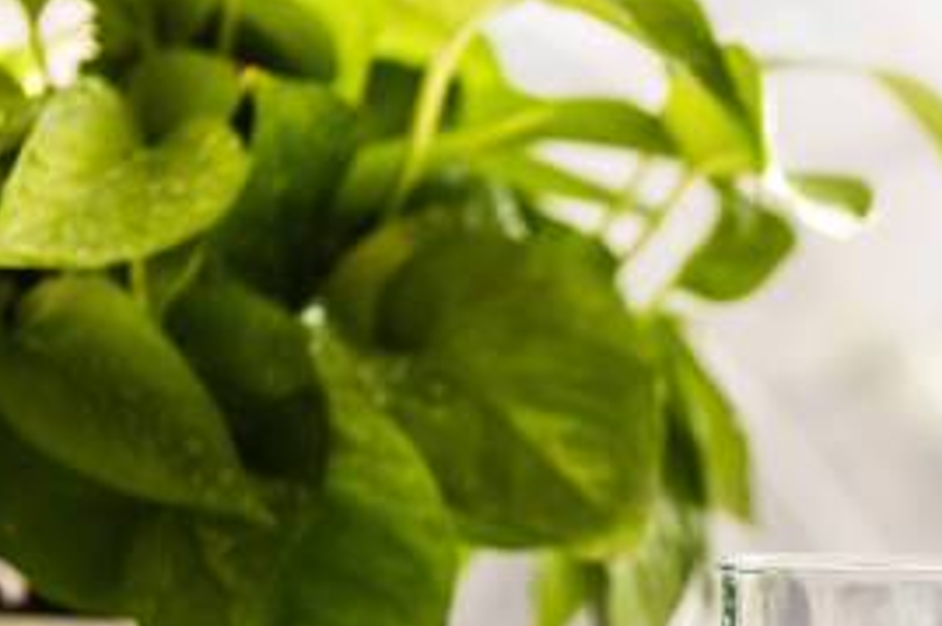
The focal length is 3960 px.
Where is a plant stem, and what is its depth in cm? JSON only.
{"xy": [428, 113], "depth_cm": 85.8}
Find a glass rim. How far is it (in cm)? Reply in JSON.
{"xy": [891, 568], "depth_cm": 72.2}
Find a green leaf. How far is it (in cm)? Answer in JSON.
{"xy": [320, 610], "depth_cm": 81.2}
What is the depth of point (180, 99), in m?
0.817
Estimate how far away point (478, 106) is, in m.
0.907
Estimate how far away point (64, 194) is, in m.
0.767
